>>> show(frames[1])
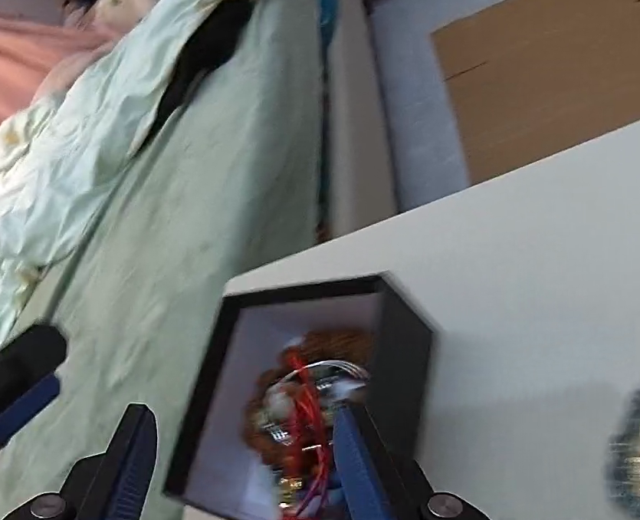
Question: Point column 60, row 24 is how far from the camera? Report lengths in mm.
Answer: 1774 millimeters

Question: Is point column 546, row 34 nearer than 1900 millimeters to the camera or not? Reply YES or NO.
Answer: YES

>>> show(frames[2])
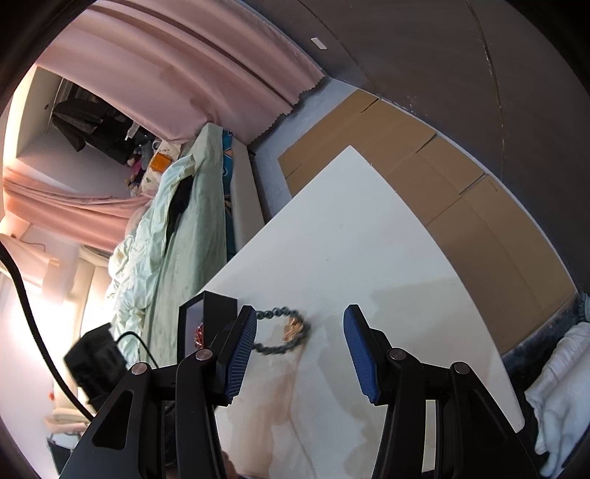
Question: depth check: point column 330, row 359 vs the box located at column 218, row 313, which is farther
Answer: The box located at column 218, row 313

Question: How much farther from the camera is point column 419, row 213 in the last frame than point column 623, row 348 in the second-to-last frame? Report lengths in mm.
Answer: 457 millimeters

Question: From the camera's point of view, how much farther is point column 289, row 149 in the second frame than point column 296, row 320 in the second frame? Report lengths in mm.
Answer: 1041 millimeters

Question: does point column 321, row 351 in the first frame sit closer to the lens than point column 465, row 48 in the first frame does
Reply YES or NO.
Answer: YES

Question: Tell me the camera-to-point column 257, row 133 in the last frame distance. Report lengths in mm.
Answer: 1500 millimeters

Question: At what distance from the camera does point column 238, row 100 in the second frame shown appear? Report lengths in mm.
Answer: 1242 millimeters

